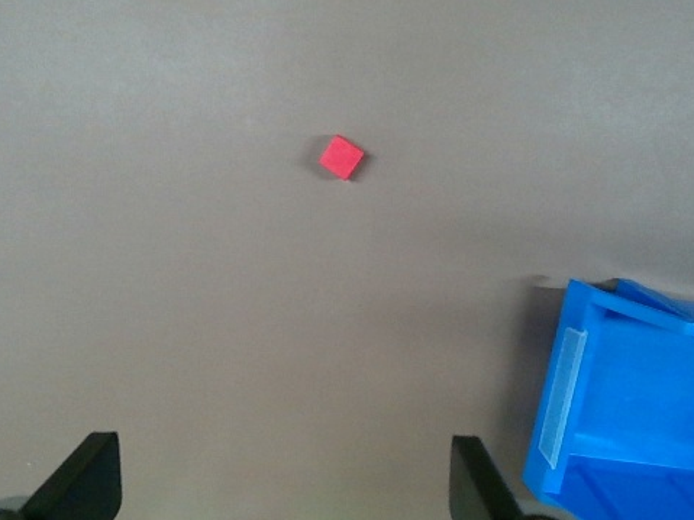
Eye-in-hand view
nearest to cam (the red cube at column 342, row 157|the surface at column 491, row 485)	The surface at column 491, row 485
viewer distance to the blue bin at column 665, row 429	26.1 inches
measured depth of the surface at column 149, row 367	25.0 inches
